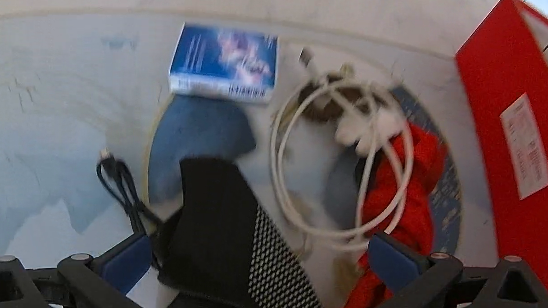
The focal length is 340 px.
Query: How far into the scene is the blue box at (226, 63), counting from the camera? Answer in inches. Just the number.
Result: 9.0
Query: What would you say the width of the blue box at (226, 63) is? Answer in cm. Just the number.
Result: 7.4
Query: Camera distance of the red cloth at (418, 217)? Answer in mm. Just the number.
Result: 179
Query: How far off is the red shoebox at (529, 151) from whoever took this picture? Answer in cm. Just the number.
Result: 20.5
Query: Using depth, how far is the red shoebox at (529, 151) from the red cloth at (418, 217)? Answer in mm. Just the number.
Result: 130
